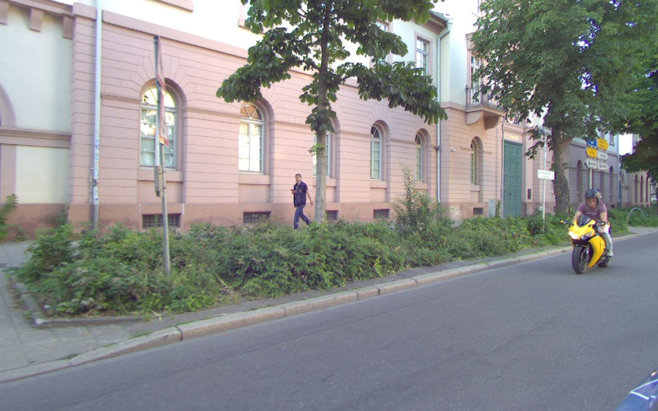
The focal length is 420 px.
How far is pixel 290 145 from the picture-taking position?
1414 cm

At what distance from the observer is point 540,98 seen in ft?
47.6

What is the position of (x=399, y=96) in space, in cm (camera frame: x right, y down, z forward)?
(122, -183, 726)

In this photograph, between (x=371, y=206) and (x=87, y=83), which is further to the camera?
(x=371, y=206)

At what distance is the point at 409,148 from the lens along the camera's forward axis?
734 inches

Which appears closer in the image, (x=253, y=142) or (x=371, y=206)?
(x=253, y=142)

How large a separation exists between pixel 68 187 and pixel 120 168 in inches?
49.6

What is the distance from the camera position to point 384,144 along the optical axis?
18.0 metres

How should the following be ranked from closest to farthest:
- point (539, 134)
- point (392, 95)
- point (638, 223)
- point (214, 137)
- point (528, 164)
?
point (392, 95) < point (214, 137) < point (539, 134) < point (638, 223) < point (528, 164)

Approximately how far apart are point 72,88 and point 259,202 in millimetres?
5922

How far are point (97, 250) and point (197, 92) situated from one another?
639 cm

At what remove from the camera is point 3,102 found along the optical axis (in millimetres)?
8984

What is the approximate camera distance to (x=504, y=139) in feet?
76.7

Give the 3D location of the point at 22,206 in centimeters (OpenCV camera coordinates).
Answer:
(-707, 2, 928)

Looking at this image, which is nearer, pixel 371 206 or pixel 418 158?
pixel 371 206

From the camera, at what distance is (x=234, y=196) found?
41.6 ft

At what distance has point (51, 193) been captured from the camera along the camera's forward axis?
972 centimetres

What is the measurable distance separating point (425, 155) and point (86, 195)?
14.8 meters

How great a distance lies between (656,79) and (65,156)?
36756mm

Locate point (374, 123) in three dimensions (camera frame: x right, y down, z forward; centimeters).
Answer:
(192, -335, 1770)

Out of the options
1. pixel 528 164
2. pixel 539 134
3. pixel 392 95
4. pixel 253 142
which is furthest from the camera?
pixel 528 164

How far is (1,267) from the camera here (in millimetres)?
6924

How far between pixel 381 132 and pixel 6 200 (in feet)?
43.8
